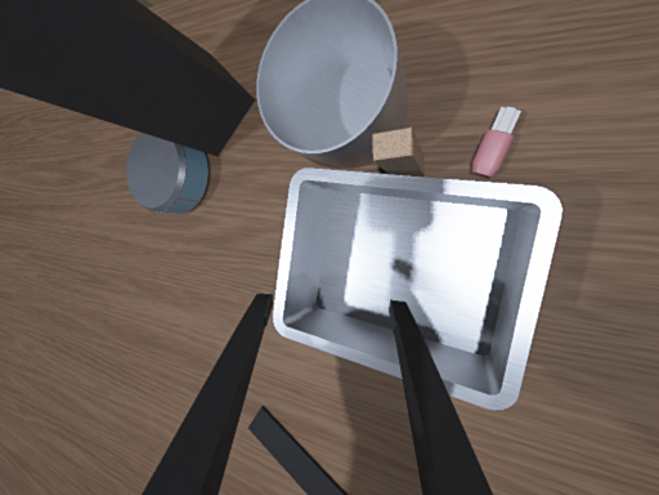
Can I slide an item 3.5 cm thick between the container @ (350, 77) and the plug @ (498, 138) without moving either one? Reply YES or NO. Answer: YES
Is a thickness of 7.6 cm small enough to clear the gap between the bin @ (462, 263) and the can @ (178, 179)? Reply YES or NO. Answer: YES
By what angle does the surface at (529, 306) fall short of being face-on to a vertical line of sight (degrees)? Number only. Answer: 0
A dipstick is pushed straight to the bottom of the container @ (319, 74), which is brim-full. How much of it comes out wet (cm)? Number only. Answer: 6.3
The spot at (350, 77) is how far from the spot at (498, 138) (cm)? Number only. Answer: 12.1
